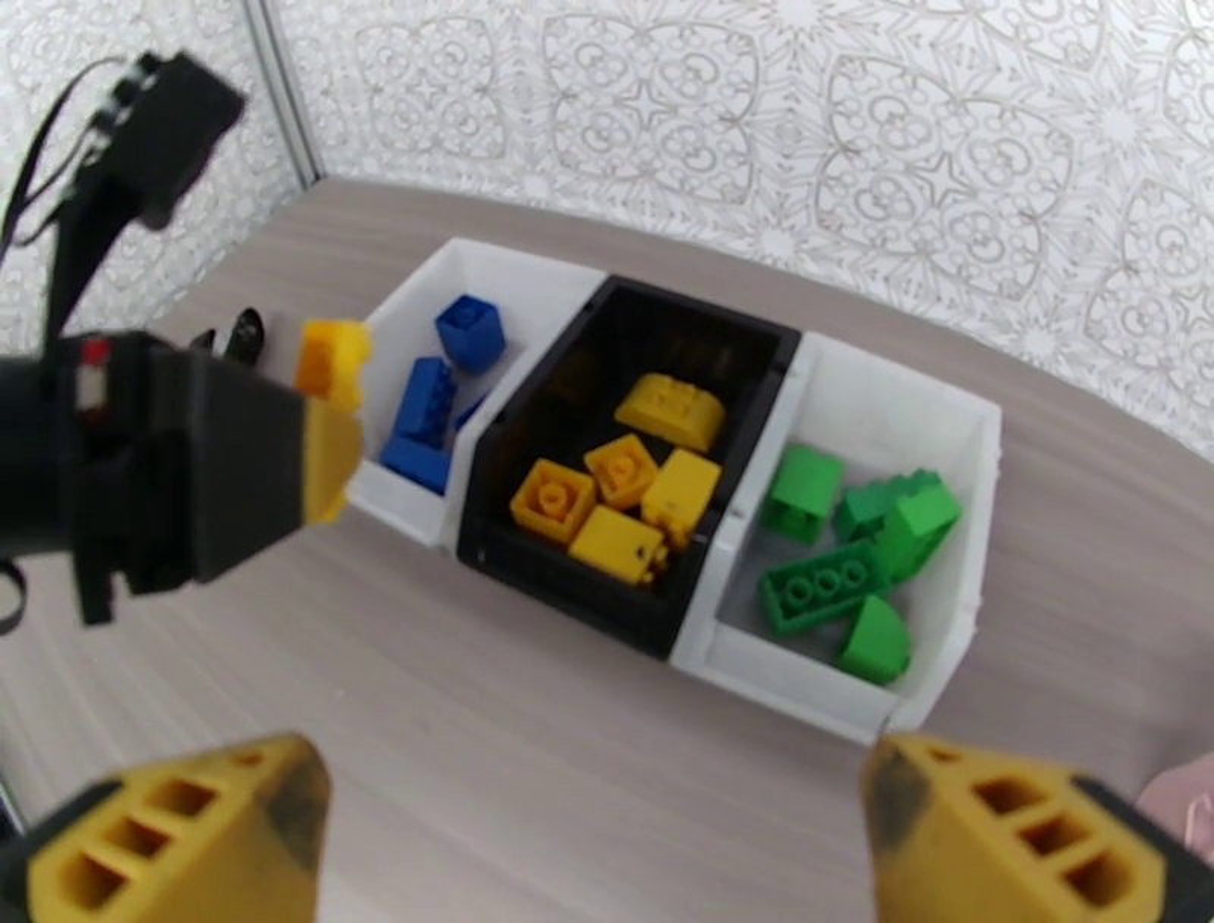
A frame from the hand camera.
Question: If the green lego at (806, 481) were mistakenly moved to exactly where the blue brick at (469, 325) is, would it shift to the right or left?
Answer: Left.

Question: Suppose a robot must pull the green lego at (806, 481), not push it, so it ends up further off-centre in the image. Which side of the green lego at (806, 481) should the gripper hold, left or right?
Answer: Right.

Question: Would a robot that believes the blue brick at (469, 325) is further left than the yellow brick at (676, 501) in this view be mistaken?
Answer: No.

